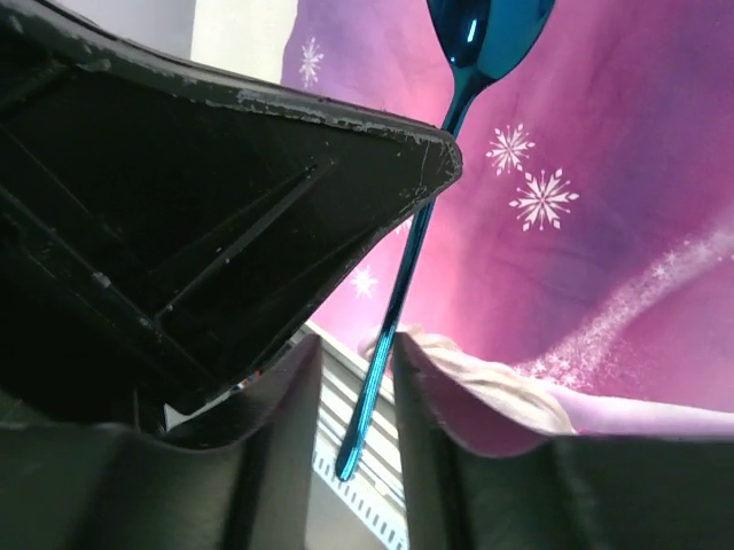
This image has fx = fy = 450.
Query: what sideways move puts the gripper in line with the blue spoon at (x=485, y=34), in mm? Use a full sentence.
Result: I need to move sideways to line up with the blue spoon at (x=485, y=34), and the move is 31 millimetres right.
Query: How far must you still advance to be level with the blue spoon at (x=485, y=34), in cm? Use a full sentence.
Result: For the fingertips to be even with the blue spoon at (x=485, y=34), the arm must advance 3.0 centimetres.
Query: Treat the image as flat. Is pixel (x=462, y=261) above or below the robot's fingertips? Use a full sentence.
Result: Pixel (x=462, y=261) appears above the robot's fingertips in the image.
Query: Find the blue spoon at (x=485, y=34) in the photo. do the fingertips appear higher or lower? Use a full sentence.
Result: In the photo, the fingertips appear lower than the blue spoon at (x=485, y=34).
